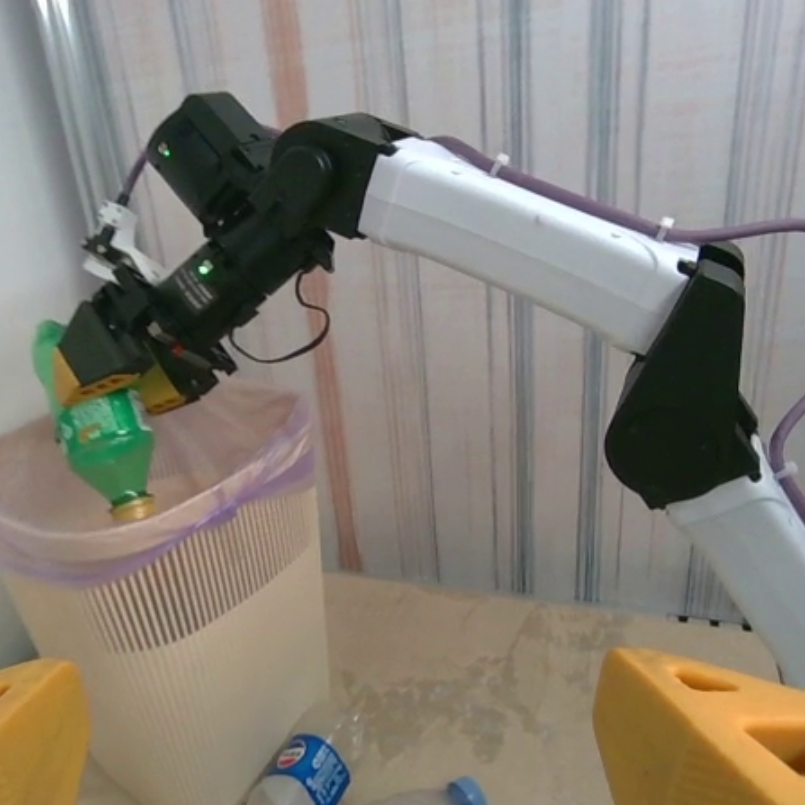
[request] Which way must the camera pan, left or right, for the bin at (182, 595) to leave the frame without ever passing the middle?
[reply] right
[request] In a sideways sweep starting at the far left edge of the camera view, does the gripper line up with the green bottle at (99, 424) before or after its current spot?
[reply] before
